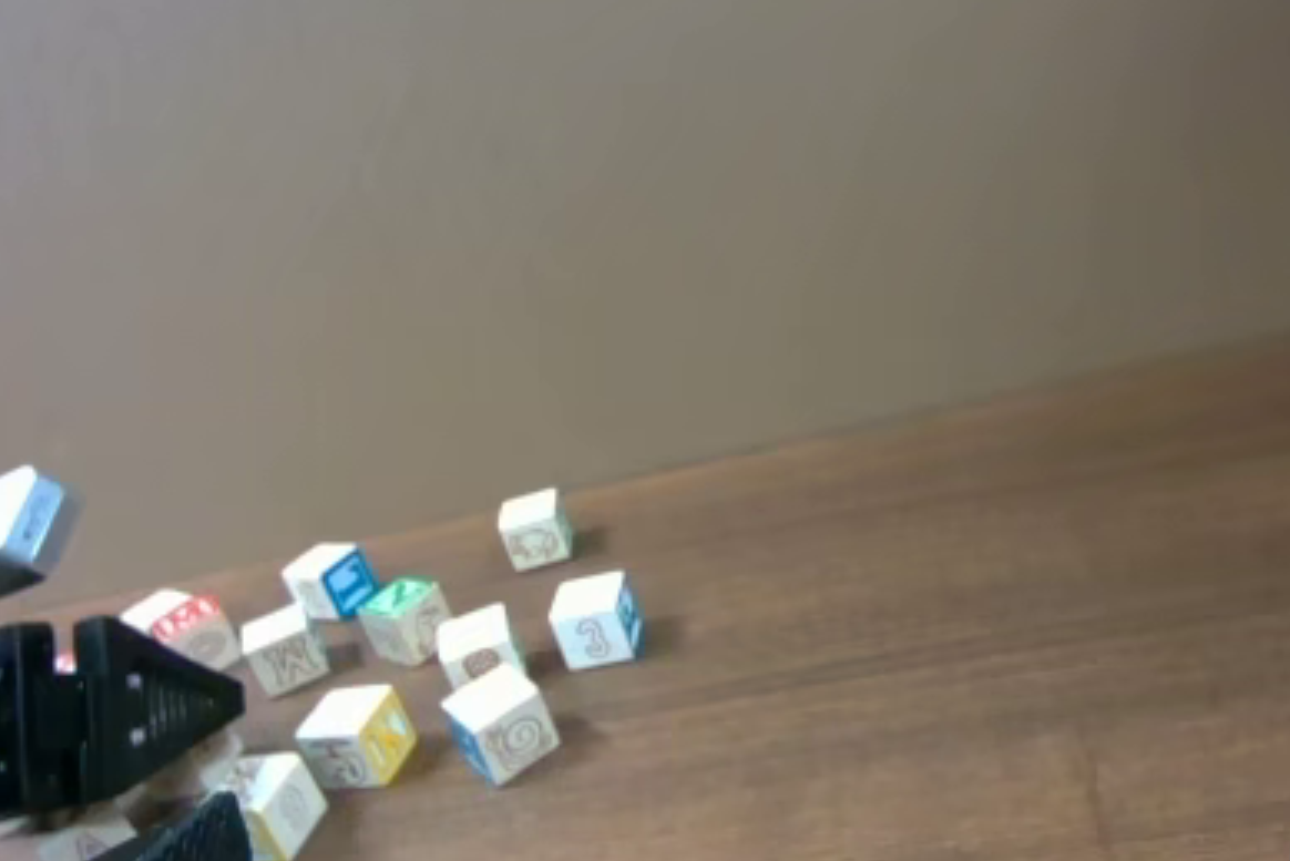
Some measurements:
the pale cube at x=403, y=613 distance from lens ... 499 mm.
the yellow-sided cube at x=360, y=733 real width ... 45 mm.
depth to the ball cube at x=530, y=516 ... 554 mm.
